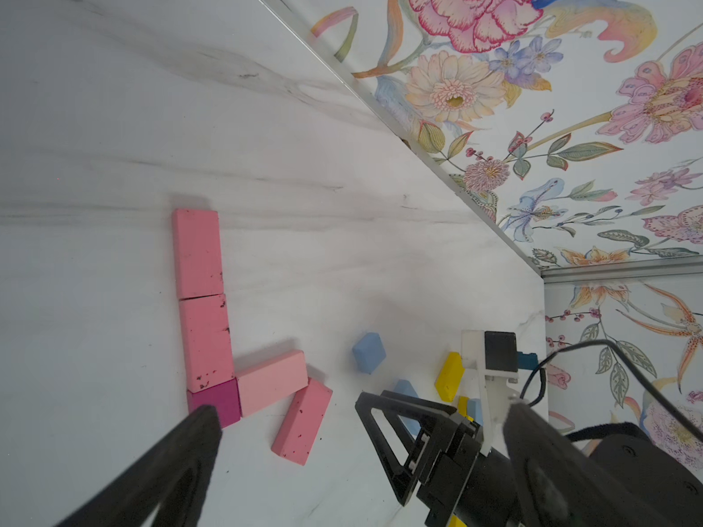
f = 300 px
Q: what sideways move puts the gripper in line with the pale pink brick at [272, 384]? [millimeters]
A: 75 mm left
Q: Suppose you drive the end effector forward by 59 mm. Would you still come up short of the pale pink brick at [272, 384]? Write 1 for yes and 0 for no.
A: 1
